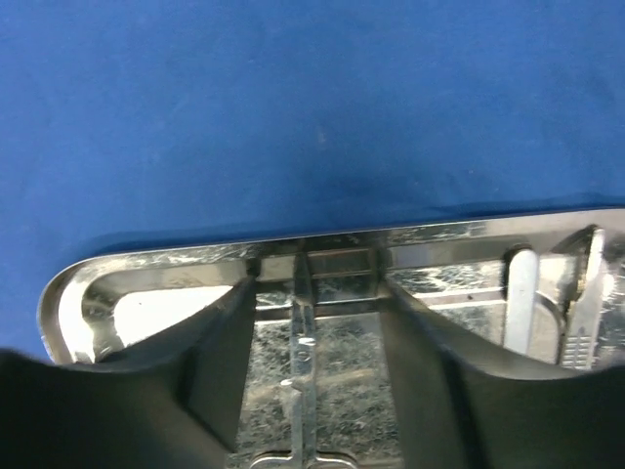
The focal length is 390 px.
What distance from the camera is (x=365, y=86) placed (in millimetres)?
124

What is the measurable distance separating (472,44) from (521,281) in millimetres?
87

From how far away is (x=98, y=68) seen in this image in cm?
12.2

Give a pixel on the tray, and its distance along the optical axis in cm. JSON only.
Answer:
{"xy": [117, 292], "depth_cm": 15.0}

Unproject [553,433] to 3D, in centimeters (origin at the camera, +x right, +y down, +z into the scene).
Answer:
(2.7, 2.2, 4.4)

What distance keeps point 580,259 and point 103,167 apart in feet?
0.583

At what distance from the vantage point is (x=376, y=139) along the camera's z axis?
0.131m

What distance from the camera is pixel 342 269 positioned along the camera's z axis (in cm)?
14.6

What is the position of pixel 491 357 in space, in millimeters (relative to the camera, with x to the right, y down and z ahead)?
(33, 22, 72)

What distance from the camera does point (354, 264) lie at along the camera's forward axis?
0.475ft

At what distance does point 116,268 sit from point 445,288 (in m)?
0.126

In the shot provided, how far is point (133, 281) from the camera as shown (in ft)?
0.484

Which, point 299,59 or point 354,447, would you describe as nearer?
point 299,59

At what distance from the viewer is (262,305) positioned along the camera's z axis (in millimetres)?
153

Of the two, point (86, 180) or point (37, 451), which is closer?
point (37, 451)

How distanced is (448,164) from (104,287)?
5.43 inches

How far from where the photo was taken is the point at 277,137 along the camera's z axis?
0.130 m
